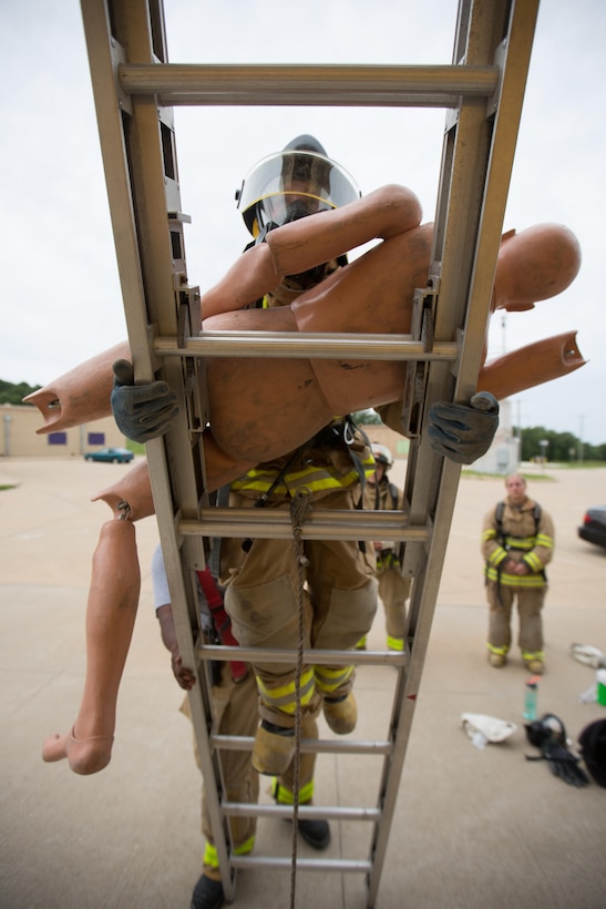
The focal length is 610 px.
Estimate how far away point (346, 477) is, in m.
1.57
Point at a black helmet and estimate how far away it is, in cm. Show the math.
Pixel: (294, 186)
Edges: (238, 207), (342, 167)
Size in pixels = sqrt((342 - 238)^2 + (207 - 167)^2) = 111 px
Actual size: about 24.9 cm
Depth = focal length * actual size / size in pixels = 610 * 24.9 / 111 = 136.8 cm
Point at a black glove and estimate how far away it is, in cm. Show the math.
Pixel: (141, 405)
Edges: (113, 365), (163, 435)
Size in pixels = sqrt((163 - 113)^2 + (435 - 365)^2) = 86 px
Actual size: about 13.7 cm
Depth = focal length * actual size / size in pixels = 610 * 13.7 / 86 = 97.2 cm
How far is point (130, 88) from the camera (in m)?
0.86
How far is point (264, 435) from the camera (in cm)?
118.1
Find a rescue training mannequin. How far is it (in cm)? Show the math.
Pixel: (320, 312)
Edges: (45, 431), (577, 254)
Size in pixels = sqrt((577 - 45)^2 + (431 - 254)^2) = 561 px
Actual size: about 100.7 cm
Depth = focal length * actual size / size in pixels = 610 * 100.7 / 561 = 109.5 cm
